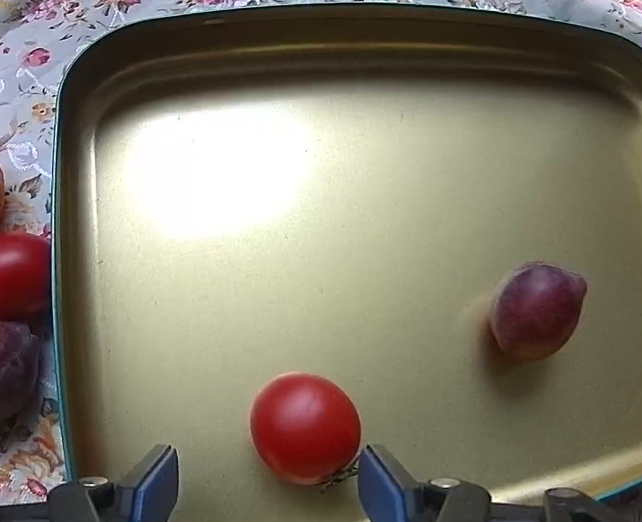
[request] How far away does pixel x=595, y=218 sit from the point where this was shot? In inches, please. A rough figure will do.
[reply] Roughly 9 inches.
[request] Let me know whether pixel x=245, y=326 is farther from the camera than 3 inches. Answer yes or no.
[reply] yes
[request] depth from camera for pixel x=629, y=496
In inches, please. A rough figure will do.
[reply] The depth is 8 inches.
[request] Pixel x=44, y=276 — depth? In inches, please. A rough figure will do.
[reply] Roughly 7 inches from the viewpoint.
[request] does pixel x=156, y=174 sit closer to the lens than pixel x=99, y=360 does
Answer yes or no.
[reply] no
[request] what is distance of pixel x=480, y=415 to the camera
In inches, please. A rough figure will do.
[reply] It's roughly 8 inches from the lens.
